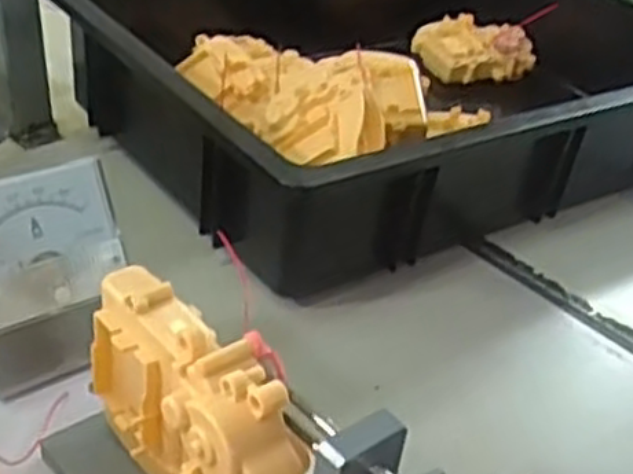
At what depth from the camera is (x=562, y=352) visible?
0.554 m

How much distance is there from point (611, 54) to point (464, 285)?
357 mm

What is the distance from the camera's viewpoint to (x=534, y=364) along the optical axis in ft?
1.776

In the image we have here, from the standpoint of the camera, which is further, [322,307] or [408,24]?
[408,24]

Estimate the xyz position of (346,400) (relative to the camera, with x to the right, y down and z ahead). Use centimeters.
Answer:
(1.6, 8.7, 50.0)

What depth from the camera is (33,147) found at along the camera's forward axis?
695 millimetres

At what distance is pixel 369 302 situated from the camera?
1.836ft

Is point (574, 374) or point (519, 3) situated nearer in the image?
point (574, 374)

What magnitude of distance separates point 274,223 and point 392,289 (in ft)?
0.285

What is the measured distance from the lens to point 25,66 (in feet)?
2.208

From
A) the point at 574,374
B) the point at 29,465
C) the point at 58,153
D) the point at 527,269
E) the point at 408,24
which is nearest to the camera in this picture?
the point at 29,465

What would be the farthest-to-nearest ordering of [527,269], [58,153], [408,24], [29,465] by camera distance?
[408,24] > [58,153] > [527,269] > [29,465]

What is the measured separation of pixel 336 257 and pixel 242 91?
5.51 inches

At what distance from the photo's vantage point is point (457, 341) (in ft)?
1.781

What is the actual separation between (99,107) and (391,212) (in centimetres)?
23.0

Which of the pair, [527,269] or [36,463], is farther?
[527,269]

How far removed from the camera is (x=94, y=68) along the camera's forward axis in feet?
2.126

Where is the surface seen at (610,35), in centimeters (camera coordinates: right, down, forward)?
(25.0, -17.1, 84.0)

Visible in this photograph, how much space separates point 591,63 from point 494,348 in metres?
0.407

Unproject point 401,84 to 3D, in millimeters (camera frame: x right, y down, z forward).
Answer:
(56, -101, 652)

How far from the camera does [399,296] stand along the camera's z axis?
0.567 metres

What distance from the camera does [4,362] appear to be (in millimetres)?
375

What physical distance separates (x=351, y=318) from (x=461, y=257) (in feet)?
0.334
